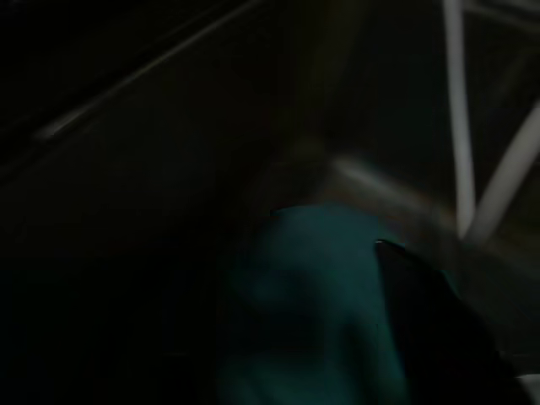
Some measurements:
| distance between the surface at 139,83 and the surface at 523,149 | 6.6 inches |
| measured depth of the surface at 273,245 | 11.2 inches |
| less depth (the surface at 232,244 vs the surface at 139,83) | the surface at 139,83 |
